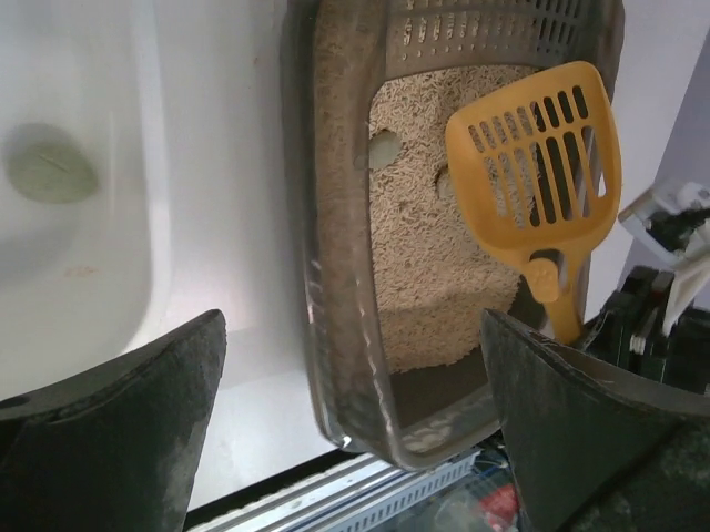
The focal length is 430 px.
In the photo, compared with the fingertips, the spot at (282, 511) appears lower.
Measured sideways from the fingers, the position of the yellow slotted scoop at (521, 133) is 0.110 m to the right.
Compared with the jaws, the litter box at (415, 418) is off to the right.
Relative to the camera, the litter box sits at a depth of 0.349 m.
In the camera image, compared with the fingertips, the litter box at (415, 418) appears lower.
